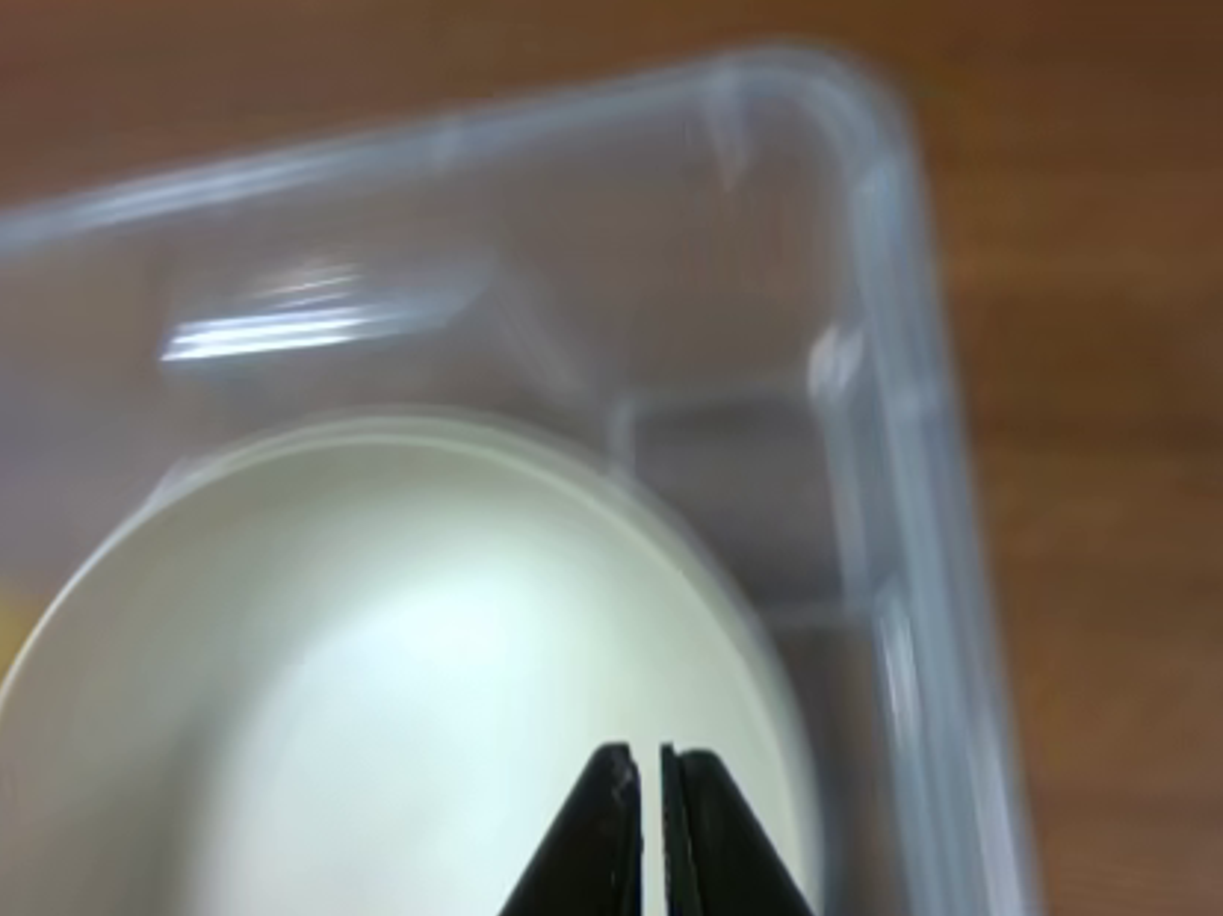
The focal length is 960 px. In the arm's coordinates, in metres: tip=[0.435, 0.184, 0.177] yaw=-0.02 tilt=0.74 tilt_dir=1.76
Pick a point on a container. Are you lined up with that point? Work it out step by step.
Container: at (612, 264)
Going straight down, the gripper lands at: (789, 754)
Offset right in the image ≈ -0.060 m
Offset up in the image ≈ 0.158 m
Image right, in the arm's axes = (cos(yaw), sin(yaw)) = (cos(-0.02), sin(-0.02)) = (1.000, -0.020)
Image up, in the arm's axes = (-sin(yaw), cos(yaw)) = (0.020, 1.000)
Move = offset right × image right + offset up × image up = -0.060 × (1.000, -0.020) + 0.158 × (0.020, 1.000) = (-0.057, 0.159) m
Goal = tip + move = (0.435, 0.184) + (-0.057, 0.159) = (0.378, 0.343) m
Length of the move = √((-0.057)² + 0.159²) = 0.169 m
Lined up (within 0.02 m)? 0.169 ≥ 0.02, so no
